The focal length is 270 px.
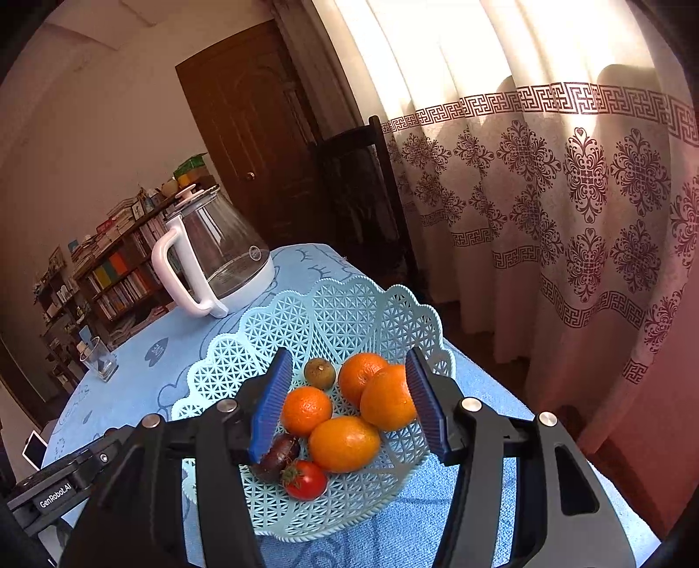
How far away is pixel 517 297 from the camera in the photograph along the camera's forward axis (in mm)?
666

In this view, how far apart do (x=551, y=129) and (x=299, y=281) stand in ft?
1.612

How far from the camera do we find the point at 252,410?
74 millimetres

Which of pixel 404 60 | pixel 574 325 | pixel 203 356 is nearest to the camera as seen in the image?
pixel 203 356

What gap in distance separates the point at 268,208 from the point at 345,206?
2.740 feet

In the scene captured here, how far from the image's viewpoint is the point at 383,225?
1.241m

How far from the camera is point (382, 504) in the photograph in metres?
0.081

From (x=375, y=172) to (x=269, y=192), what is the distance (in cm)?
101.1

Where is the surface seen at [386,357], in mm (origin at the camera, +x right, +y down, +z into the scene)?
(31, 56, 204)

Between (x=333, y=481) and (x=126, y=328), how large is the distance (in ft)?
8.511

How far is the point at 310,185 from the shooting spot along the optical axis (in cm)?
188.1

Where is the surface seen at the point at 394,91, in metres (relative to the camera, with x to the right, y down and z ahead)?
(0.171, -0.700, 0.768)

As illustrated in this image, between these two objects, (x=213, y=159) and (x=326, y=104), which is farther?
(x=213, y=159)

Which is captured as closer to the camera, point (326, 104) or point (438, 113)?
point (438, 113)

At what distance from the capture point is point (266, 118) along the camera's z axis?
159.6 centimetres

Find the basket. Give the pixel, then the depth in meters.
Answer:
(341, 306), 0.245 meters

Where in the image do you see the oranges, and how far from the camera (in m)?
[345, 444], 0.134 m

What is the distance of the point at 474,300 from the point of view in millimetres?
886

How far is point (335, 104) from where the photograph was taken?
128.1cm
